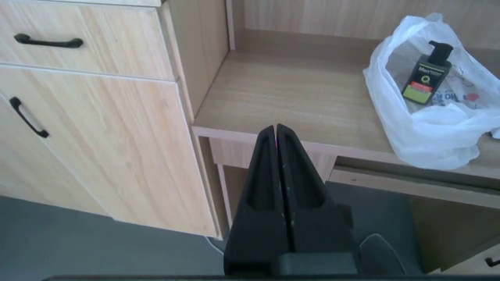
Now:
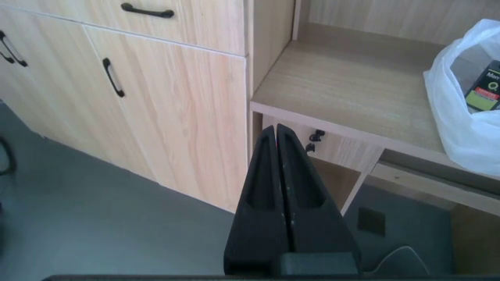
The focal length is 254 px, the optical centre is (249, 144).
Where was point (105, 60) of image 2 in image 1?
[14, 99]
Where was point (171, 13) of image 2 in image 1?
[79, 42]
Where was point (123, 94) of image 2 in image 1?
[46, 134]
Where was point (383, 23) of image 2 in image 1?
[319, 23]
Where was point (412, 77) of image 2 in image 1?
[353, 76]
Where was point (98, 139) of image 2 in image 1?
[31, 183]
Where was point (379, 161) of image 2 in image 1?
[334, 167]
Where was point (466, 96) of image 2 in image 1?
[404, 91]
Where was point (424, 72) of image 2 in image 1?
[364, 71]
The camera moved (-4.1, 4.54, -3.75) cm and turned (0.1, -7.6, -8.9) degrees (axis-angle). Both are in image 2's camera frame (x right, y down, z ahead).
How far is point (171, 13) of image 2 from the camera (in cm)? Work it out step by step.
Match in image 1: (79, 42)
Lens distortion: small
Without the rotation = (79, 42) rotated by (-0.1, 7.6, 8.9) degrees = (140, 29)
Parallax in x = 140 - 171 = -31 px
Pixels from centre = 140 - 249 = -109 px
Depth = (focal length × move right - pixels from centre × move ahead) / parallax = (254 × (-4.1) - (-109) × (-3.75)) / (-31) = (-1041.4 - 408.75) / (-31) = -1450.15 / (-31) = 46.8 cm
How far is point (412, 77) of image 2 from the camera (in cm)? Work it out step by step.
Match in image 1: (353, 76)
Lens distortion: small
Without the rotation = (353, 76) rotated by (-0.1, 7.6, 8.9) degrees = (405, 93)
Parallax in y = 93 - 77 = 16 px
Pixels from centre = 93 - 144 = -51 px
Depth = (focal length × move down - pixels from centre × move ahead) / parallax = (254 × 4.54 - (-51) × (-3.75)) / 16 = (1153.16 - 191.25) / 16 = 961.91 / 16 = 60.1 cm
